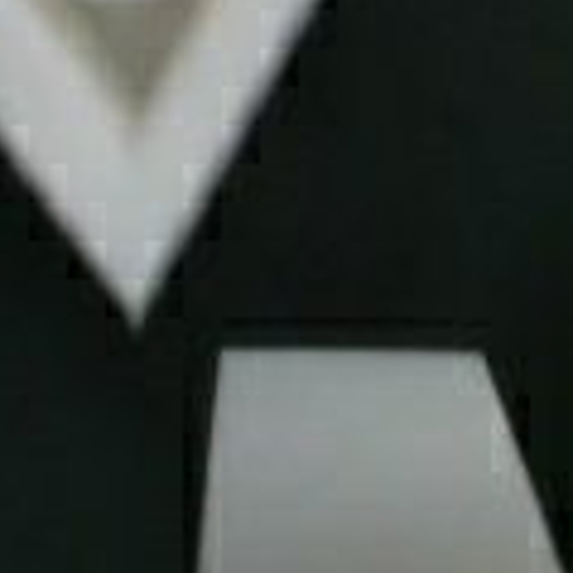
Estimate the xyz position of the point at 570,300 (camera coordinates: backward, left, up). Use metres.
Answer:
(-0.125, -0.047, -0.001)

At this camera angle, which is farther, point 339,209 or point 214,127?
point 339,209

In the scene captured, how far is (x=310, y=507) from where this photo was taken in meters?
0.079

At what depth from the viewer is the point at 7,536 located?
0.402 feet

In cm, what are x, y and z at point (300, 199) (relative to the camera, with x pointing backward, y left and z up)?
(-11.7, -0.2, 0.8)

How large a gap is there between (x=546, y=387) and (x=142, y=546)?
6.9 cm

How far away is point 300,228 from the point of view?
11.8 cm

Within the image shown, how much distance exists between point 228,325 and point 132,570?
29 mm

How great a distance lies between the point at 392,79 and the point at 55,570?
70 millimetres

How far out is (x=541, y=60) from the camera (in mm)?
117

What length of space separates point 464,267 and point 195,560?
5.2 centimetres

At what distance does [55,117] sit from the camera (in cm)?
8.2

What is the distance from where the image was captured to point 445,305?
123 mm

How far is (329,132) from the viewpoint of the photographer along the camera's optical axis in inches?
4.56

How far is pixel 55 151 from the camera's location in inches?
3.27

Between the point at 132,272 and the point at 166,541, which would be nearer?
the point at 132,272

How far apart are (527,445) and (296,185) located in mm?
48

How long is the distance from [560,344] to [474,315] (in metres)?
0.016

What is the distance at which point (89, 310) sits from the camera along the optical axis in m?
0.117

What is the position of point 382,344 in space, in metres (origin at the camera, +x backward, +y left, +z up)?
(-0.123, -0.016, -0.005)

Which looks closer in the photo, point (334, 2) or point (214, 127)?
point (214, 127)
